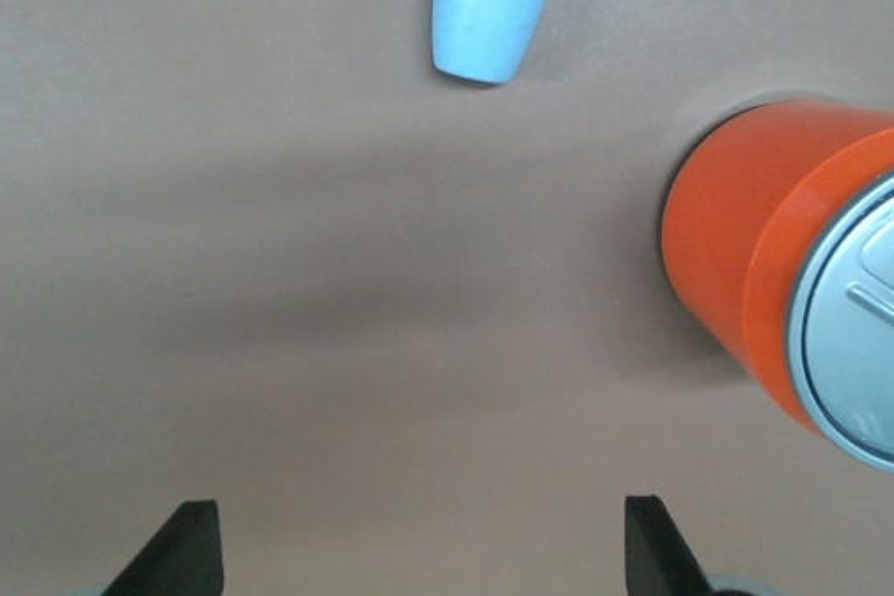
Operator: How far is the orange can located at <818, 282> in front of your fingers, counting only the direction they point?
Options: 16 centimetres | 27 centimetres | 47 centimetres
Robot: 16 centimetres
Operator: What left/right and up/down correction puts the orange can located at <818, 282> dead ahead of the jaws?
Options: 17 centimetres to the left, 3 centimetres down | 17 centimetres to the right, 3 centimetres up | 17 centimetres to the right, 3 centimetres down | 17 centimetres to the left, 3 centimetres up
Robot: 17 centimetres to the right, 3 centimetres up
